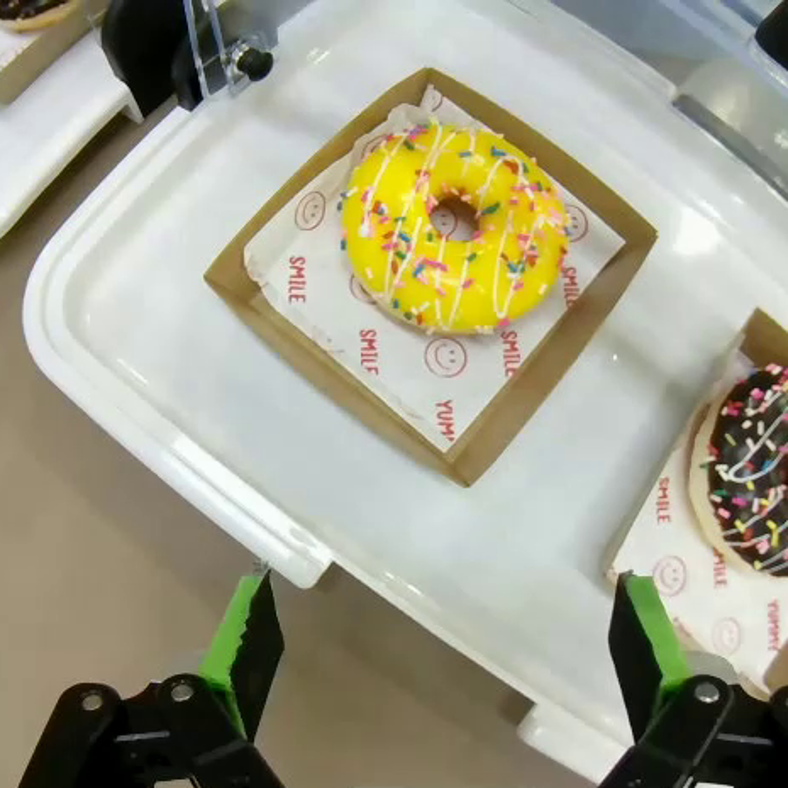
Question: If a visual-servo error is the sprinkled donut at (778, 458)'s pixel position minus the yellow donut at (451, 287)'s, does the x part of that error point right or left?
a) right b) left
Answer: a)

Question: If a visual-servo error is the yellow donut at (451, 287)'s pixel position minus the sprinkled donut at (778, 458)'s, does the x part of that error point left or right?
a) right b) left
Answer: b)

